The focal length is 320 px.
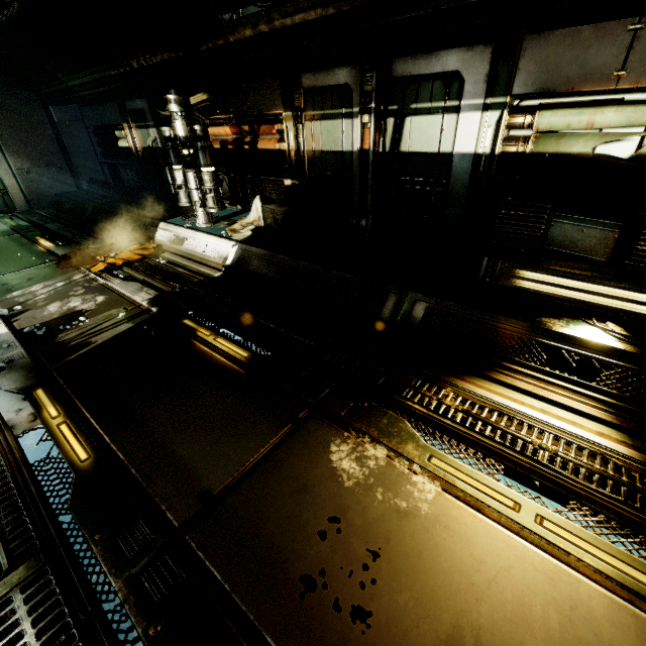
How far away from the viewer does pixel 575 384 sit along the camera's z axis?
308 cm

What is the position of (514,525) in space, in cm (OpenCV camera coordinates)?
(128, 135, 216)

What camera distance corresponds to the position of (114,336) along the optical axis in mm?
4332

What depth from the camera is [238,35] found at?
4824 mm

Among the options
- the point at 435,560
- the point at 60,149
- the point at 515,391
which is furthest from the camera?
the point at 60,149

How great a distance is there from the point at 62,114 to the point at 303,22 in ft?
40.0

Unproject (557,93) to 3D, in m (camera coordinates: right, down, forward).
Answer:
(2.77, -2.71, 3.82)

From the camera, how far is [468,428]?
2795mm

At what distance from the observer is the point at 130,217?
852cm

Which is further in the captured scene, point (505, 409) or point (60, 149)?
point (60, 149)

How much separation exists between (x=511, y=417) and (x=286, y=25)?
548 cm

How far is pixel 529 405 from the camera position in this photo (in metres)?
3.03

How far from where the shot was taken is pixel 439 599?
185 cm

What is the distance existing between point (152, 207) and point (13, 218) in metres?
6.06

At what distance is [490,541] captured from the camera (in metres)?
2.08

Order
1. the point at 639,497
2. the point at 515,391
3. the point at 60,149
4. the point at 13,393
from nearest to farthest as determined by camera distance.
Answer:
the point at 639,497 < the point at 515,391 < the point at 13,393 < the point at 60,149

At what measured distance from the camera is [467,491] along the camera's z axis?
7.62 feet

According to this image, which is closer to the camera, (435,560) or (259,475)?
(435,560)

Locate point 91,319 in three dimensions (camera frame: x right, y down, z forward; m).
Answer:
(-3.41, -0.05, 4.75)

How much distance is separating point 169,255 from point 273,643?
6840 millimetres

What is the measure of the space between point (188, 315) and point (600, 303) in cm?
506

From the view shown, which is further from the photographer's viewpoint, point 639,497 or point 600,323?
point 600,323

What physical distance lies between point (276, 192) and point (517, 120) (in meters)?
4.85
